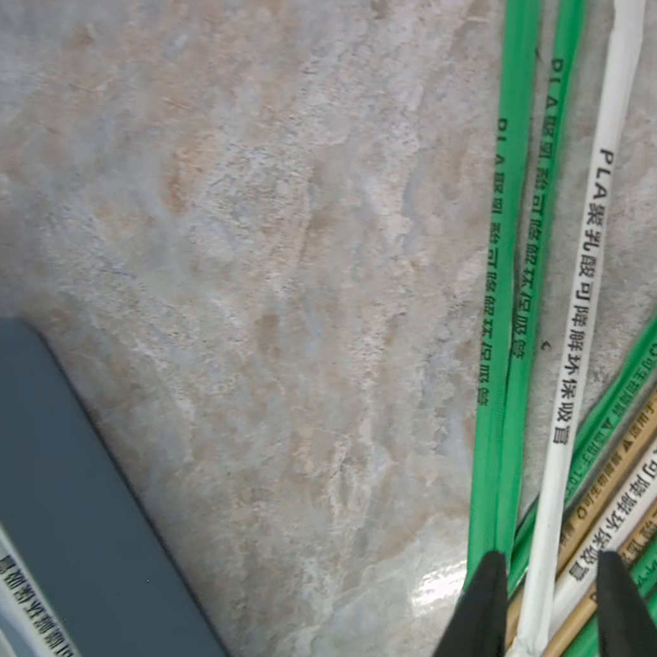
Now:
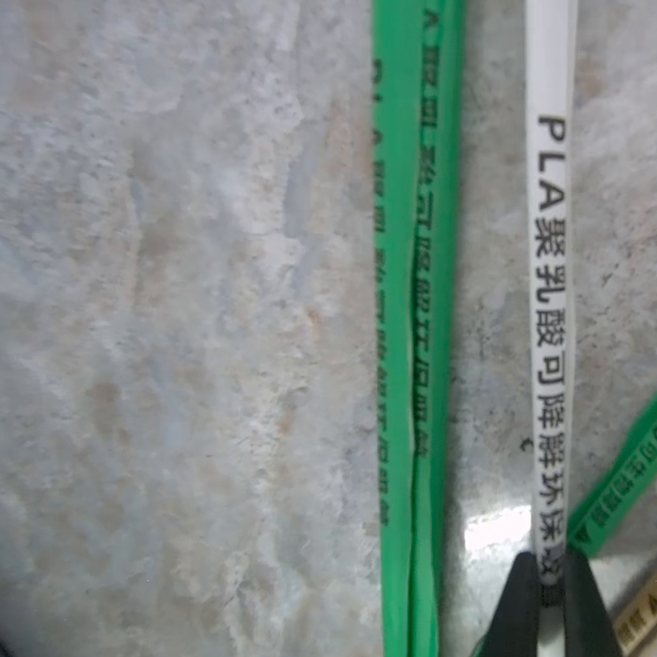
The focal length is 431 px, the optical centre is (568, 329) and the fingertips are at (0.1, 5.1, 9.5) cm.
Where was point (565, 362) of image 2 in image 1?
[593, 286]
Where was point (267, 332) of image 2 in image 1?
[383, 276]
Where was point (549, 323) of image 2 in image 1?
[587, 263]
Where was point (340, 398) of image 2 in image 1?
[426, 319]
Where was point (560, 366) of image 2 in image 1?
[590, 289]
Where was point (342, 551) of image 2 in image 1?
[418, 430]
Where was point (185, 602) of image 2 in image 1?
[300, 478]
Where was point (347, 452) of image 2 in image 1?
[428, 356]
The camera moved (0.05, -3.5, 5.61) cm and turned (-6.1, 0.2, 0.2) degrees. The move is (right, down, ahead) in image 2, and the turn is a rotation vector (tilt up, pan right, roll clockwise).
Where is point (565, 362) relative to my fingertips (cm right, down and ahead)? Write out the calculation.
Match in image 1: (593, 286)
Lens distortion: small
Corrected for the turn = (593, 286) rotated by (6.1, -0.2, -0.2) degrees = (592, 239)
Shift in y = 239 - 362 = -123 px
Pixels from centre = 239 - 329 = -90 px
Depth = (focal length * move down - pixels from centre * move ahead) / shift = (431 * (-3.5) - (-90) * 5.61) / (-123) = (-1508.5 - (-504.9)) / (-123) = -1003.6 / (-123) = 8.2 cm
Right of the camera = (x - centre x) * depth / focal length = (565 - 568) * 8.2 / 431 = -0.1 cm
Down from the camera = (y - centre y) * depth / focal length = (362 - 329) * 8.2 / 431 = 0.6 cm
From the fingertips = (right, down, depth) - fingertips = (-0.1, 0.6, 8.2) - (0.1, 5.1, 9.5) = (-0.2, -4.5, -1.3) cm
Is that point where the fingertips would close? no
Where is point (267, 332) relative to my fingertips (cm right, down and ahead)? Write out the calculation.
Match in image 1: (383, 276)
Lens distortion: small
Corrected for the turn = (383, 276) rotated by (6.1, -0.2, -0.2) degrees = (377, 229)
Shift in x = 377 - 267 = 110 px
Pixels from centre = 377 - 568 = -191 px
Depth = (focal length * move right - pixels from centre * move ahead) / shift = (431 * 0.05 - (-191) * 5.61) / 110 = (21.55 - (-1071.51)) / 110 = 1093.06 / 110 = 9.9 cm
Right of the camera = (x - centre x) * depth / focal length = (267 - 568) * 9.9 / 431 = -6.9 cm
Down from the camera = (y - centre y) * depth / focal length = (332 - 329) * 9.9 / 431 = 0.1 cm
From the fingertips = (right, down, depth) - fingertips = (-6.9, 0.1, 9.9) - (0.1, 5.1, 9.5) = (-7.0, -5.0, 0.4) cm
Is that point where the fingertips would close? no
